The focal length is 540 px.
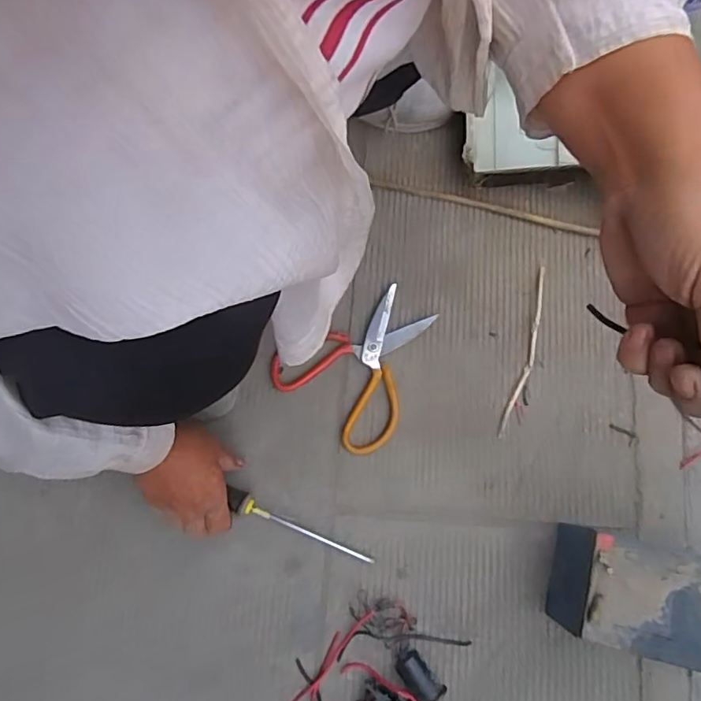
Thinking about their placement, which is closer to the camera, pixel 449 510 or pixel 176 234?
pixel 176 234

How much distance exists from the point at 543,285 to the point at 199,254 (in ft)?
1.74

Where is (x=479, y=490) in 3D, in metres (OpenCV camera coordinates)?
(0.146, 0.159, 0.597)

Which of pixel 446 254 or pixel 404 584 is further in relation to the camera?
pixel 446 254

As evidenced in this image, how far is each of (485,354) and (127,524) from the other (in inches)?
17.45

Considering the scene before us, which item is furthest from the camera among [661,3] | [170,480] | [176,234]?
[170,480]

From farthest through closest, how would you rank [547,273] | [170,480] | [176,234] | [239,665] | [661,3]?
[547,273] > [239,665] > [170,480] > [661,3] > [176,234]

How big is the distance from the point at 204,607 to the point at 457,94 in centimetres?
54.9

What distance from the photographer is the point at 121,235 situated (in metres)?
0.18

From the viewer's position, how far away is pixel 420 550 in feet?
1.92

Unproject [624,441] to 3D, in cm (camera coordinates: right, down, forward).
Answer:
(31.3, 10.5, 60.3)

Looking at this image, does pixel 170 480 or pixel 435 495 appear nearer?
pixel 170 480

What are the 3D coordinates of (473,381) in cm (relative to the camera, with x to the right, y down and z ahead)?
(14.5, 3.8, 62.7)

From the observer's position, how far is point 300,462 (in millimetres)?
606

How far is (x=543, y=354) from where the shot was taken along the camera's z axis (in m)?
0.63

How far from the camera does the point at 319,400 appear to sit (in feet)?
2.05

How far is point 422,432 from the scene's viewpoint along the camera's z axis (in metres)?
0.62

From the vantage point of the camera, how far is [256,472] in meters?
0.59

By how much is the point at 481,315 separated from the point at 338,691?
0.44 metres

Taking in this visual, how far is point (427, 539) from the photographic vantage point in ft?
1.93

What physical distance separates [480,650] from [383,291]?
0.41 metres

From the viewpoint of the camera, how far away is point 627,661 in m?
0.55

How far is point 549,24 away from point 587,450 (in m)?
0.47
